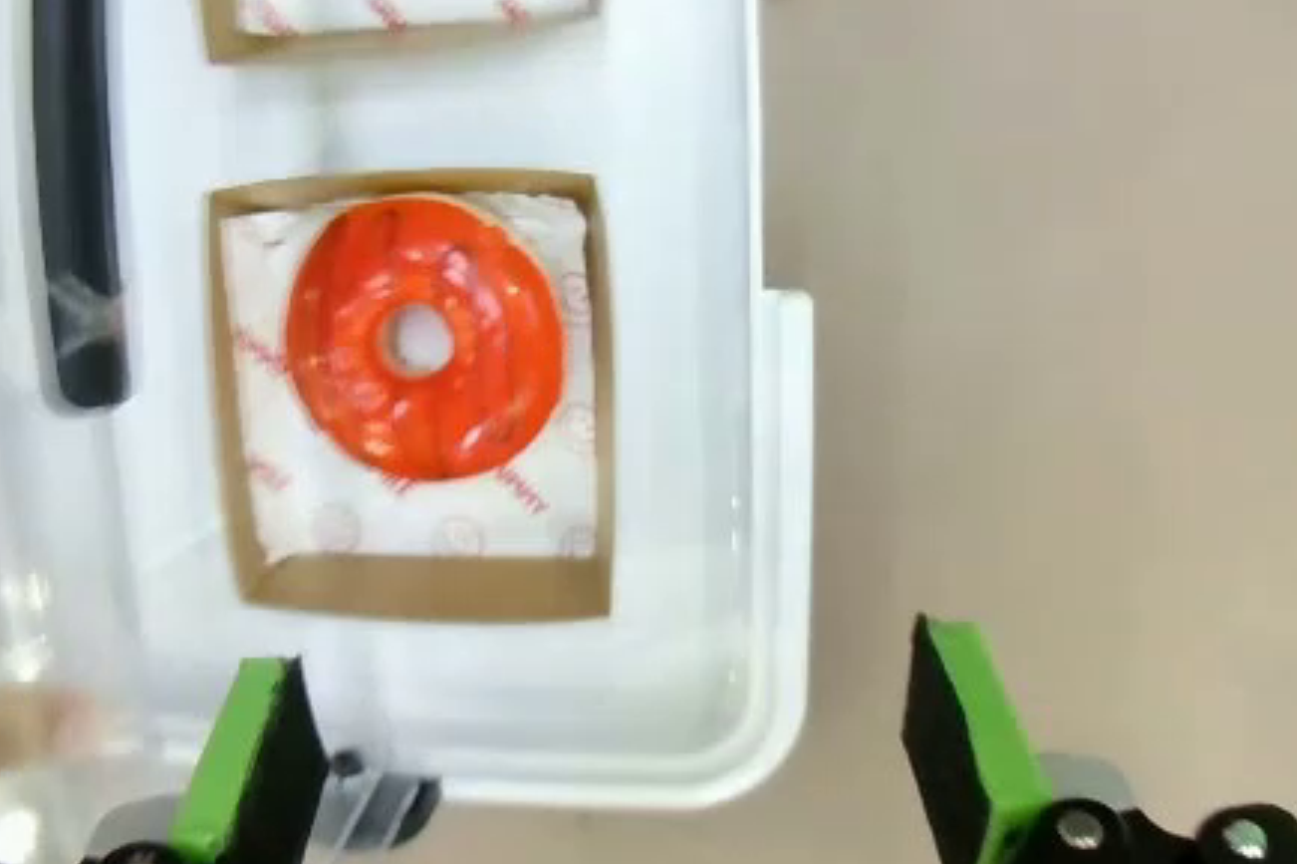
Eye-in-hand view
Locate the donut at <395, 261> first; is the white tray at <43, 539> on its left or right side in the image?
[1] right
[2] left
2
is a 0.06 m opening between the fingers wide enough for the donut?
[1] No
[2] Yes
1
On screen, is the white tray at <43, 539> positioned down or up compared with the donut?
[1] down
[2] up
1
